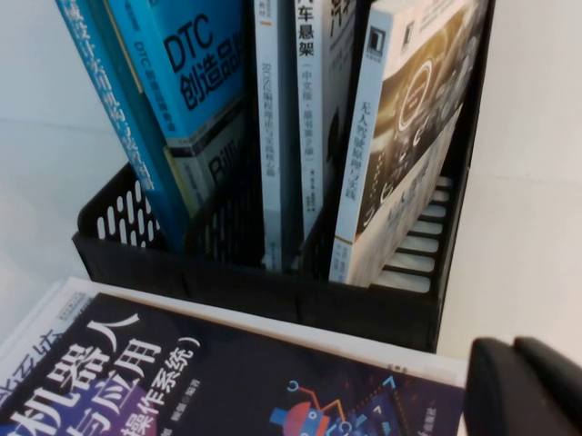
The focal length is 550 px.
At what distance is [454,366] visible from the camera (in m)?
0.33

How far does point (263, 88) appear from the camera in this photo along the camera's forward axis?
33.8 centimetres

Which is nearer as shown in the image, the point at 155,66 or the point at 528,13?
the point at 155,66

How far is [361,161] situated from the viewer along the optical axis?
0.29m

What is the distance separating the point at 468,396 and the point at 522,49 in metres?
0.44

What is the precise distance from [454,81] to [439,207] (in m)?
0.16

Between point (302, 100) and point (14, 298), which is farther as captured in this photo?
point (14, 298)

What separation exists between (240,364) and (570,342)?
249mm

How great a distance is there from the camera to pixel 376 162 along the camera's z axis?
0.989 feet

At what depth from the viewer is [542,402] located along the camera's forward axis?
88 mm

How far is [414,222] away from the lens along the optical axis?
0.49 m

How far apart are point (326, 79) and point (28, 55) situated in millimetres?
457

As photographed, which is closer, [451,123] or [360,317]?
[360,317]

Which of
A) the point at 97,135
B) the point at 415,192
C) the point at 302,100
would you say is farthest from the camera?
the point at 97,135

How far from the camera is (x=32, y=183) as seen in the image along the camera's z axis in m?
0.61

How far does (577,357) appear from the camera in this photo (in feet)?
1.30

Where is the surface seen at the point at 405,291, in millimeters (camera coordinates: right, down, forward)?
(93, 49, 443)

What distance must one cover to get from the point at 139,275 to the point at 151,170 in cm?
7.7

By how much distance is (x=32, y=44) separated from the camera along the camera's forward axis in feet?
2.04

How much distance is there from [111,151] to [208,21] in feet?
0.98

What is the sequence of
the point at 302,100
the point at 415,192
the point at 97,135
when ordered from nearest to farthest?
the point at 302,100 → the point at 415,192 → the point at 97,135

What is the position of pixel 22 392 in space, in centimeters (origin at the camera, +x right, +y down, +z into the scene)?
(-15.5, 9.4, 32.2)

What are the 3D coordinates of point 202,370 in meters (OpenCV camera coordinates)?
(-0.050, 0.081, 0.320)
